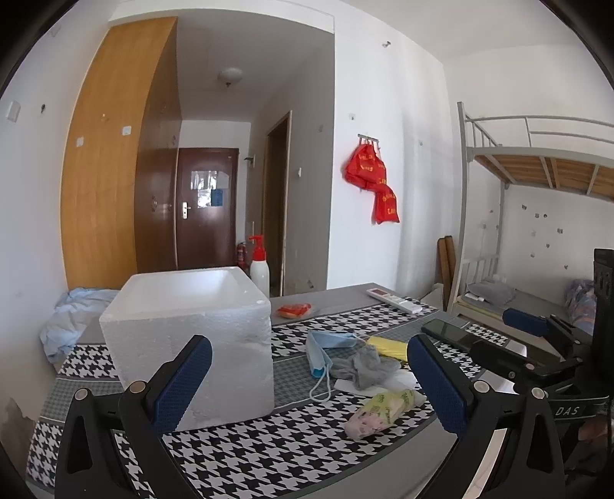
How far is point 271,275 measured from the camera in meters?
3.058

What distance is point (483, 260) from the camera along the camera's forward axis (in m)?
1.625

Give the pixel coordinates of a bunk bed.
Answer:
(532,170)

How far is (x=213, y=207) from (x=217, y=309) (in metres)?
3.799

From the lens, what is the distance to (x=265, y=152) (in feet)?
9.009

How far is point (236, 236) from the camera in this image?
12.645ft

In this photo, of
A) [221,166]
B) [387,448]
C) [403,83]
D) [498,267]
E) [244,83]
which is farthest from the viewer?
[221,166]

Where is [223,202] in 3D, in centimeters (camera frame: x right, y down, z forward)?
(-140.3, -105.8, 361.7)

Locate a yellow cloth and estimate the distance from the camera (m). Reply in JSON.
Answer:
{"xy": [388, 346], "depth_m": 0.398}

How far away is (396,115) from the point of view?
1624 mm

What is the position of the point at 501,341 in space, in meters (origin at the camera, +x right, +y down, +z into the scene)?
(0.463, 0.179, 0.408)

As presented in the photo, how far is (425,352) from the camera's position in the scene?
0.091 meters

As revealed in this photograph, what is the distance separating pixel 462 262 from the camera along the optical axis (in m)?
1.350

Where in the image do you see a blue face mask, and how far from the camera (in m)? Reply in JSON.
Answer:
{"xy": [316, 354], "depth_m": 0.366}

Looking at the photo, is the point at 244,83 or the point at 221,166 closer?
the point at 244,83

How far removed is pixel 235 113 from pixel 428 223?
3.167 metres

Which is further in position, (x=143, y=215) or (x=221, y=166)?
(x=221, y=166)

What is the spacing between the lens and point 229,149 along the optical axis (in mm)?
3433

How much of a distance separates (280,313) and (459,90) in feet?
10.044

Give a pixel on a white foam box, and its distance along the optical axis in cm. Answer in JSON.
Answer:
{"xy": [232, 358], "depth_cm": 22.0}

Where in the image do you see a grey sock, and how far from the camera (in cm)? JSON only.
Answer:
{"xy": [365, 367], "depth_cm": 34.3}

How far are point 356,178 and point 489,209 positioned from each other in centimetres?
152.5

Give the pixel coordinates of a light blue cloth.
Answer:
[73,319]
